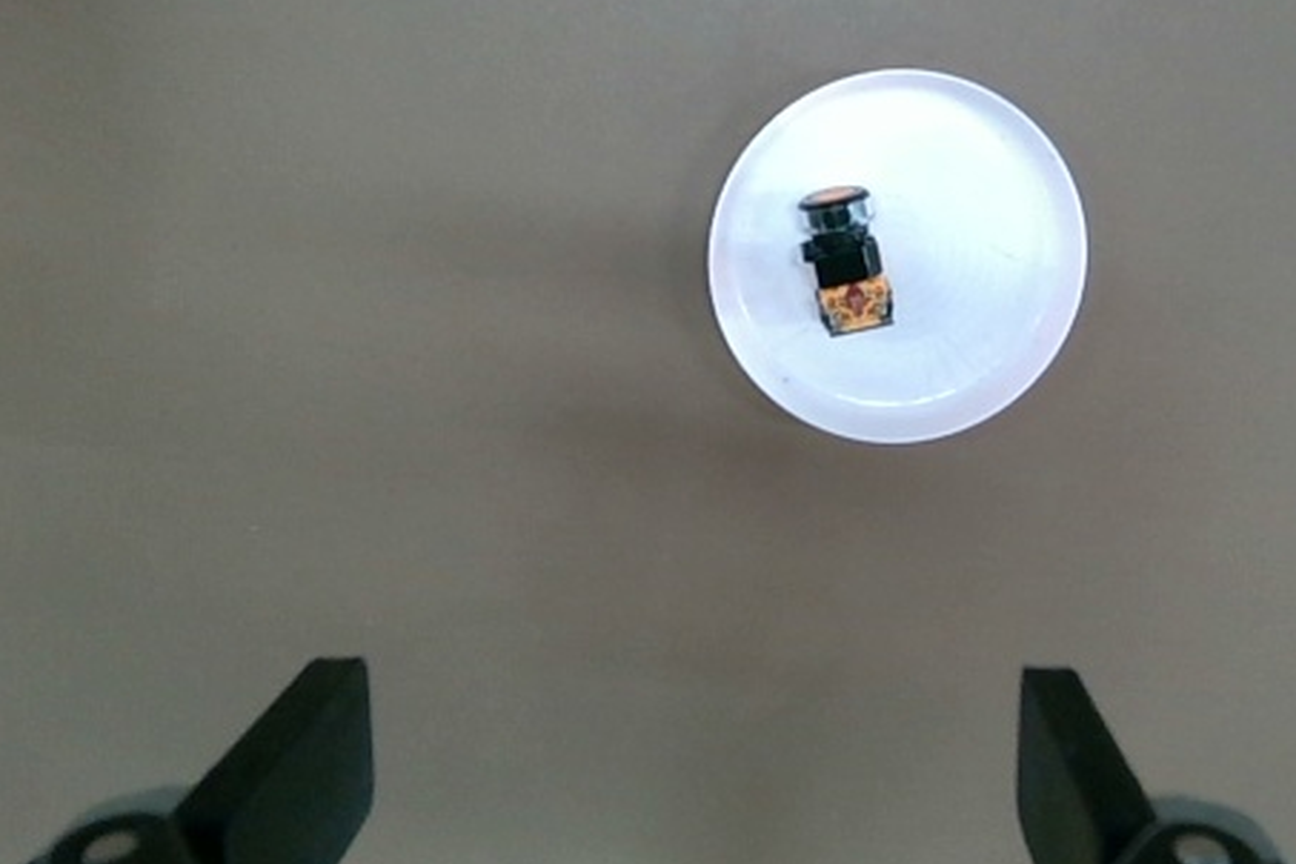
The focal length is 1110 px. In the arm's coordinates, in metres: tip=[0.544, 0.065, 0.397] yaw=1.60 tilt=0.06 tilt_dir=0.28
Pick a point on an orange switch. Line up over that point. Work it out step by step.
Orange switch: at (845, 250)
Where the gripper would land: (737, 271)
Gap right in the image ≈ 0.052 m
Gap up in the image ≈ 0.012 m
Image right, in the arm's axes = (cos(yaw), sin(yaw)) = (cos(1.60), sin(1.60)) = (-0.029, 1.000)
Image up, in the arm's axes = (-sin(yaw), cos(yaw)) = (-1.000, -0.029)
Move = gap right × image right + gap up × image up = 0.052 × (-0.029, 1.000) + 0.012 × (-1.000, -0.029) = (-0.014, 0.052) m
Target = tip + move = (0.544, 0.065) + (-0.014, 0.052) = (0.530, 0.117) m
Length of the move = √((-0.014)² + 0.052²) = 0.054 m
Already lined up (within 0.02 m)? 0.054 ≥ 0.02, so no
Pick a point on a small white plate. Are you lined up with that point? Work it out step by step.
Small white plate: at (985, 273)
Where the gripper would land: (737, 271)
Gap right in the image ≈ 0.125 m
Gap up in the image ≈ -0.005 m
Image right, in the arm's axes = (cos(yaw), sin(yaw)) = (cos(1.60), sin(1.60)) = (-0.029, 1.000)
Image up, in the arm's axes = (-sin(yaw), cos(yaw)) = (-1.000, -0.029)
Move = gap right × image right + gap up × image up = 0.125 × (-0.029, 1.000) + (-0.005) × (-1.000, -0.029) = (0.001, 0.125) m
Target = tip + move = (0.544, 0.065) + (0.001, 0.125) = (0.545, 0.190) m
Length of the move = √(0.001² + 0.125²) = 0.125 m
Lined up (within 0.02 m)? 0.125 ≥ 0.02, so no
